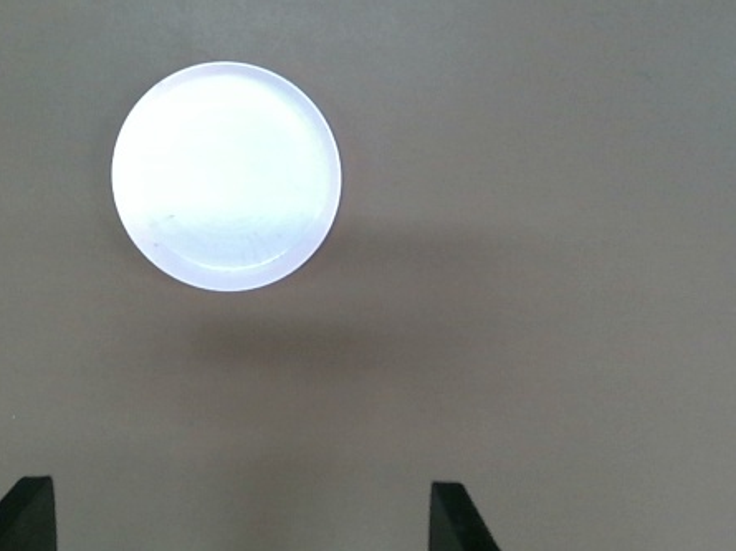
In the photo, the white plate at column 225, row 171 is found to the left of the gripper.
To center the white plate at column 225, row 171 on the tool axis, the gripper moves 1.5 inches to the left and 3.7 inches up.
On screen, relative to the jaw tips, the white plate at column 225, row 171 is higher.
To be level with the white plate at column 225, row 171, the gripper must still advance 14.8 inches.
